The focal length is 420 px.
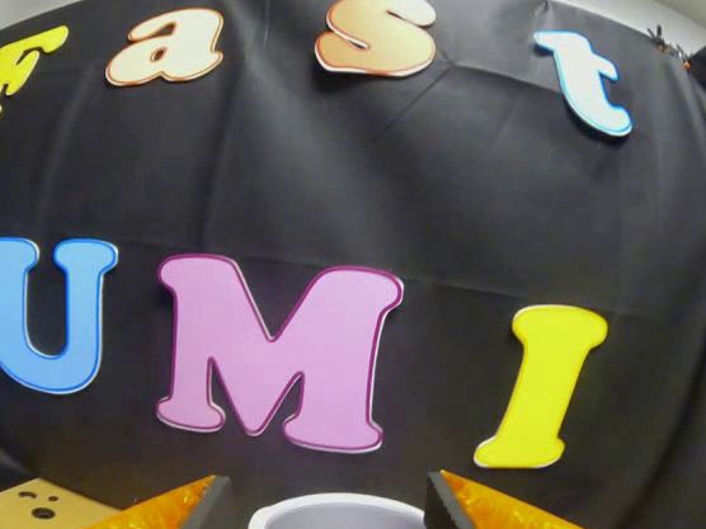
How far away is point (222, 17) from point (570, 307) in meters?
0.83

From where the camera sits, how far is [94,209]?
22.45 inches

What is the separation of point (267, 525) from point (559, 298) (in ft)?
1.79

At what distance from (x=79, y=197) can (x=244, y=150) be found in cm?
30.4

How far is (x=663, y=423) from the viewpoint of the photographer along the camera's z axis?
564 mm

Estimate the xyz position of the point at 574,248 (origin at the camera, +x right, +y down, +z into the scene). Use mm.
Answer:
(350, -37, 575)

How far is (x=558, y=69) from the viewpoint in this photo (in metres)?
0.59

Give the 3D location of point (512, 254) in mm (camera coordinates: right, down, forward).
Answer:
(236, -21, 571)

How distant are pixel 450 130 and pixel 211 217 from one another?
1.271ft

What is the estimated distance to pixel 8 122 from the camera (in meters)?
0.58

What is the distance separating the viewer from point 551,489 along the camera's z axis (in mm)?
557

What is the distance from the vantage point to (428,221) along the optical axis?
569mm

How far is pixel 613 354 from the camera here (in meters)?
0.57

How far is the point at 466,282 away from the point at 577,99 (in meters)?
0.44

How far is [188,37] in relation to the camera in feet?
1.94

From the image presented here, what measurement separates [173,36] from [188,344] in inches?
24.93

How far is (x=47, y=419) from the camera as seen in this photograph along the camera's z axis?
0.56 m

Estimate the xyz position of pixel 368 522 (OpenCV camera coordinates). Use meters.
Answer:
(0.027, 0.386, 0.439)
